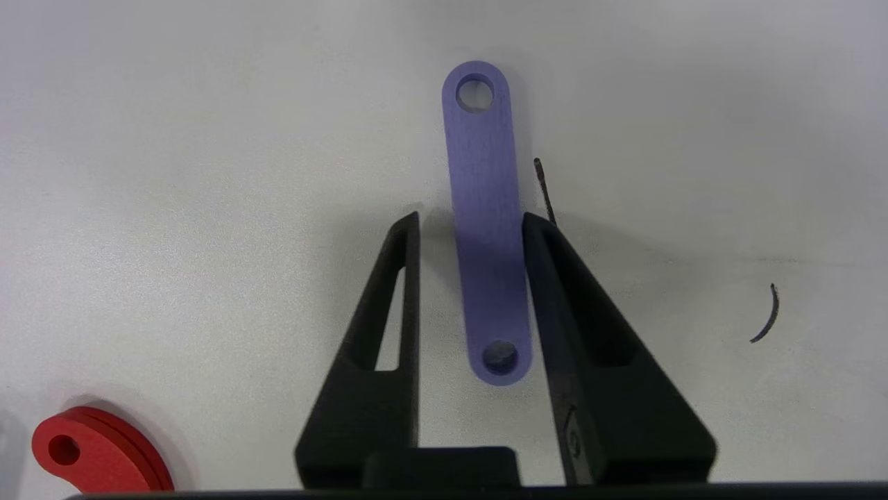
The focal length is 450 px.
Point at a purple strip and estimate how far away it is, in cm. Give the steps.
Position in the image: (476, 130)
Edges: (472, 62), (503, 384)
Apparent size = sqrt((503 - 472)^2 + (384 - 62)^2) = 323 px
Real size: about 8.8 cm
Distance from the camera = focal length * real size / apparent size = 450 * 8.8 / 323 = 12.3 cm
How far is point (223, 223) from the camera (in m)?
0.133
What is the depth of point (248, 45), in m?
0.128
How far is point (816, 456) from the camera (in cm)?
13.0
